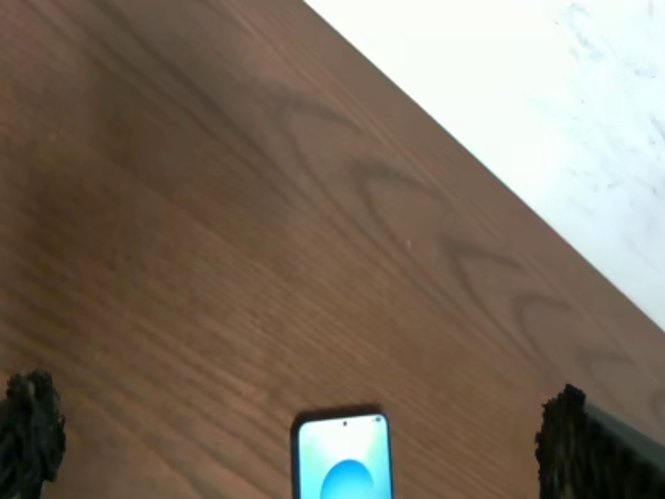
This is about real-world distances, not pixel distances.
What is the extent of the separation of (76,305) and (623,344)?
55.2 cm

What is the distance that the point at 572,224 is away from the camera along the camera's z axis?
0.560m

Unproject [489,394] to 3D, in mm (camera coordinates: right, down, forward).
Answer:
(129, 120, 465)

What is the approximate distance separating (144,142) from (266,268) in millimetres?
111

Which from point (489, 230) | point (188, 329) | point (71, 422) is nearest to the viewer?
point (71, 422)

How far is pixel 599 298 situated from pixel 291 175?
0.387 m

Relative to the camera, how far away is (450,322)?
1.497ft

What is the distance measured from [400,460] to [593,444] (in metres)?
0.322

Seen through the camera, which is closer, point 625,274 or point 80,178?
point 80,178

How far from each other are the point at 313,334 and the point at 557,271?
0.993ft

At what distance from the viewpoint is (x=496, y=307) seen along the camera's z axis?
1.624 feet

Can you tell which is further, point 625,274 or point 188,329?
point 625,274

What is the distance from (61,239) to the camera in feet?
0.957

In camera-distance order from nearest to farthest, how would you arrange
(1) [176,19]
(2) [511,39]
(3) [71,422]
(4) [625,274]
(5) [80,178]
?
1. (3) [71,422]
2. (5) [80,178]
3. (1) [176,19]
4. (2) [511,39]
5. (4) [625,274]

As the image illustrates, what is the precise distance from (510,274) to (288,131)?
25.2cm

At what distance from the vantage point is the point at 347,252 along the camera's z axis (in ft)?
1.341

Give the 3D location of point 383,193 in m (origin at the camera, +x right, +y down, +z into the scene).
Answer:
(0.040, -0.045, 0.442)

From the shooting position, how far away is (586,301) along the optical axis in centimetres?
58.1

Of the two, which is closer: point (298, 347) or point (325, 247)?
point (298, 347)

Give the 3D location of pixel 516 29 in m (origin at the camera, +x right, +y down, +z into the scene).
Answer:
(0.134, -0.161, 0.403)

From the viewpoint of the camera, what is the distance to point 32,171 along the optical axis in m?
0.289

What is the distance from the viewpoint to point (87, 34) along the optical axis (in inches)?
12.69

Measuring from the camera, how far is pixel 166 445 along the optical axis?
30.4 cm
